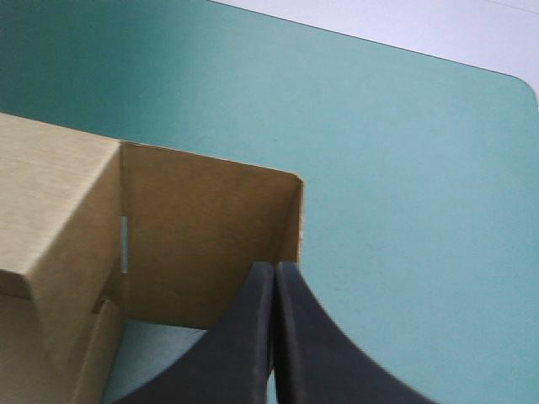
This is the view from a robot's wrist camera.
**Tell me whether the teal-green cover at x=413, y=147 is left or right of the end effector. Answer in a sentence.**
In the photo, the teal-green cover is found to the right of the gripper.

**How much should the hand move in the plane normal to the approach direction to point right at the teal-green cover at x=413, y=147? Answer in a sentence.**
To center the teal-green cover at x=413, y=147 on the tool axis, the gripper moves 17.3 cm to the right and 6.7 cm down.

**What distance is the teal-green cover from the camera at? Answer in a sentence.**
The z-distance from the camera to the teal-green cover is 50.9 cm.

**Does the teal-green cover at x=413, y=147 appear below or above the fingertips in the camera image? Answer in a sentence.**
The teal-green cover at x=413, y=147 appears above the fingertips in the camera image.

